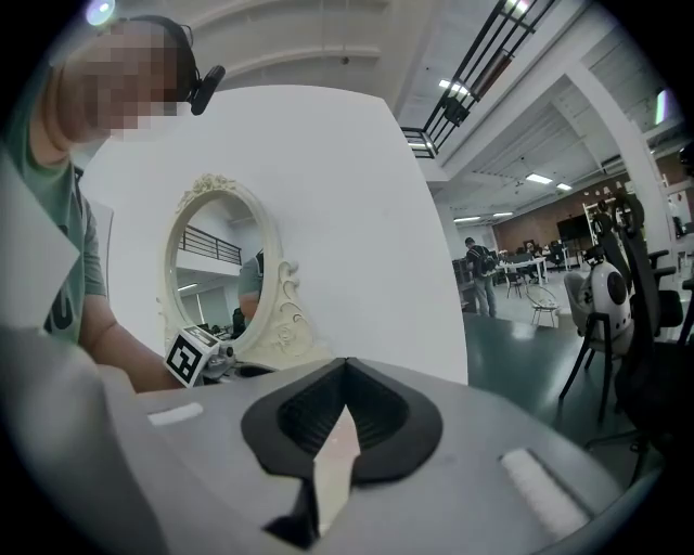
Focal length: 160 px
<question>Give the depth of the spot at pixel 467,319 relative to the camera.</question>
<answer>Approximately 283.0cm.</answer>
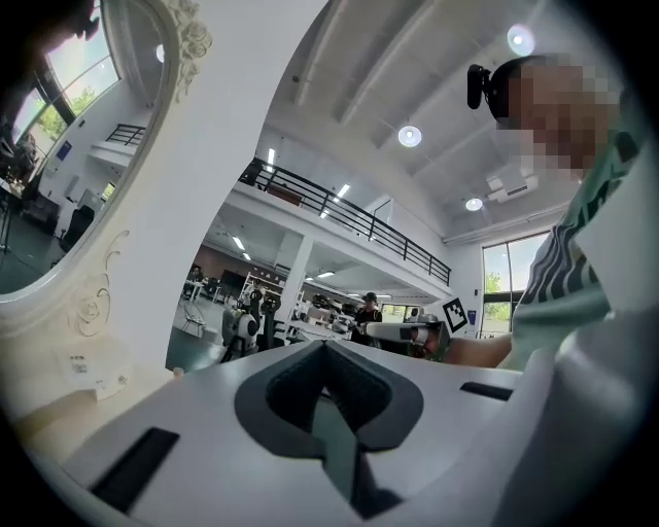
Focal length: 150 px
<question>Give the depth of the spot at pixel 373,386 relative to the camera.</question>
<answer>Approximately 6.2cm.</answer>
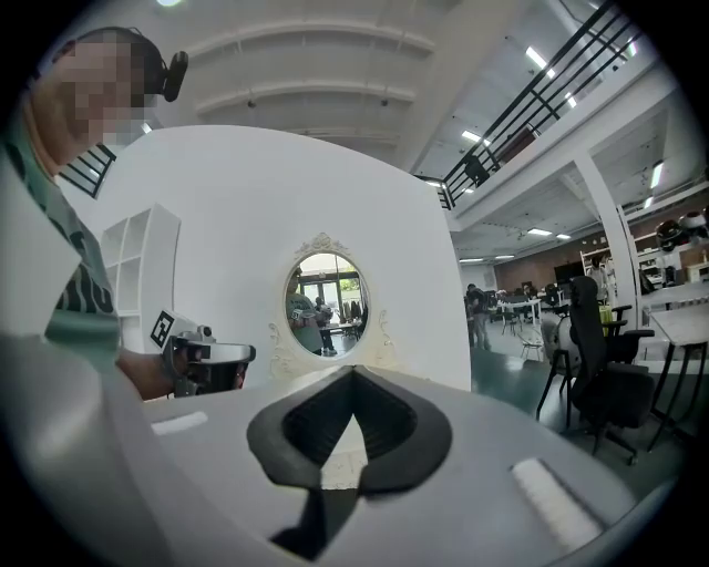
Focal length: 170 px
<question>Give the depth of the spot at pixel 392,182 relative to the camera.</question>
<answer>Approximately 105.2cm.</answer>
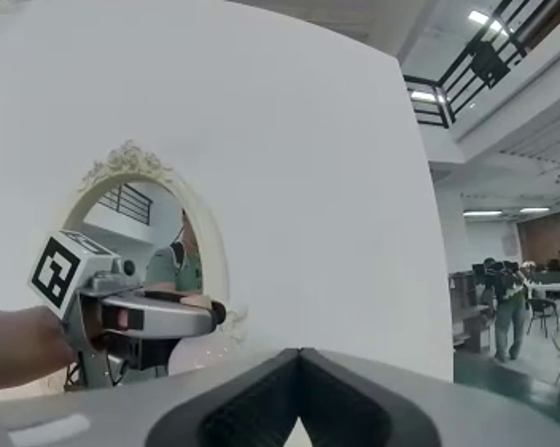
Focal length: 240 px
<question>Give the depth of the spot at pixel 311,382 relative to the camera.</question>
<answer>Approximately 9.2cm.</answer>
